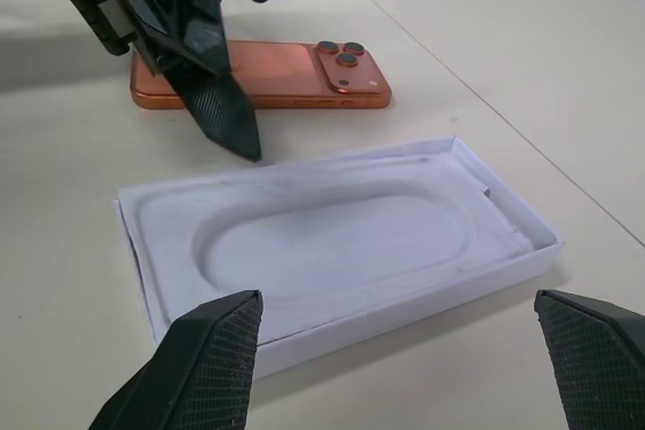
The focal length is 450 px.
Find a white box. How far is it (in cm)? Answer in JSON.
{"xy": [358, 245], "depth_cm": 22.0}
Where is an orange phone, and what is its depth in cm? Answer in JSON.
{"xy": [283, 75], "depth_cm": 29.9}
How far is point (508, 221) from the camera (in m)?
0.237
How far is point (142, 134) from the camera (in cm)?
25.3
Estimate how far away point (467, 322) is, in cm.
19.7
